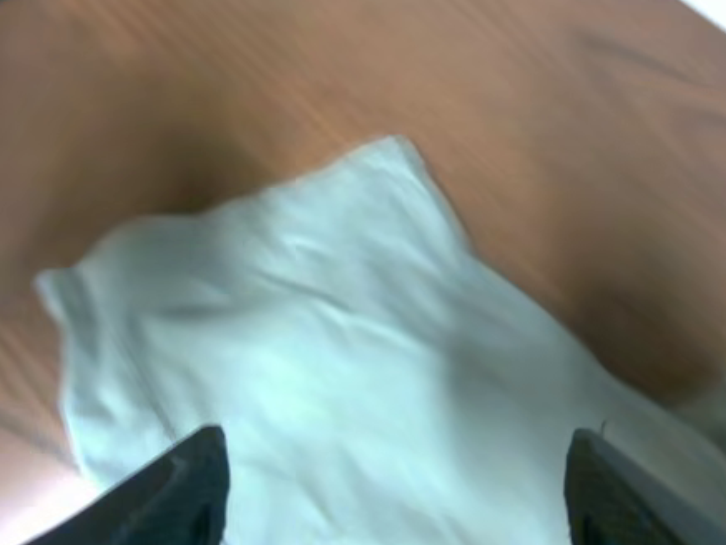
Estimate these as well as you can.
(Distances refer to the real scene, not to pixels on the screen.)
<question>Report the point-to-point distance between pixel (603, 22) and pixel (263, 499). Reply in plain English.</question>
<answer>I'd say 40.8 centimeters.</answer>
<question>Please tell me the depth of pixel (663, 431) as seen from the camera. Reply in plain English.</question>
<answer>That's 31.1 centimeters.</answer>
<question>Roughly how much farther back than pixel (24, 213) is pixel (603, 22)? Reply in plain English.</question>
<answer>Approximately 8.0 centimeters.</answer>
